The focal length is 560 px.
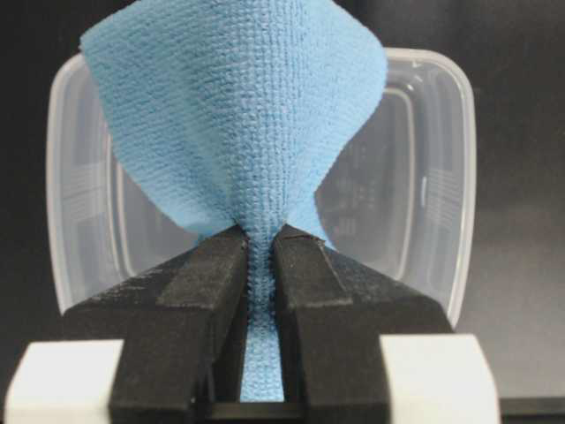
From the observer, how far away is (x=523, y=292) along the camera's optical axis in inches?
13.07

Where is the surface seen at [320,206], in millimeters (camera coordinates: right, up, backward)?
(28, 1, -325)

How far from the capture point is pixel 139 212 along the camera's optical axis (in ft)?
1.051

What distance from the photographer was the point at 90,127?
0.308 metres

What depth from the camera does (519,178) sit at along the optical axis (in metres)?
0.328

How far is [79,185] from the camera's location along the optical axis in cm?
31.5

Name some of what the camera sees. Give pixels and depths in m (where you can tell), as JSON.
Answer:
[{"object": "container", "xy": [442, 177], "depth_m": 0.320}, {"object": "towel", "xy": [238, 133]}]

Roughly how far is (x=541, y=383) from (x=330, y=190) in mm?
174

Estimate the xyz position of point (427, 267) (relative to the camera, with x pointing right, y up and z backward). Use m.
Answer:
(0.090, -0.034, -0.327)

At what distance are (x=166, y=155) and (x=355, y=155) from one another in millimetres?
180

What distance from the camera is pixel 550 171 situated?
329 mm

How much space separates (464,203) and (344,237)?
71 mm

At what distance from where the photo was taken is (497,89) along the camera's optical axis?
0.327m

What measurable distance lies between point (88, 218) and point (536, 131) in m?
0.264

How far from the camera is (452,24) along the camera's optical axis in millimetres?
324
